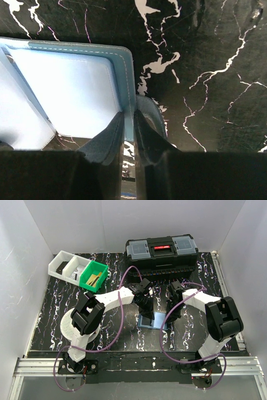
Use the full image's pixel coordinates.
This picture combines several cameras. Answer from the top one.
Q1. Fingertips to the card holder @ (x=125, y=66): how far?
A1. Roughly 0.046 m.

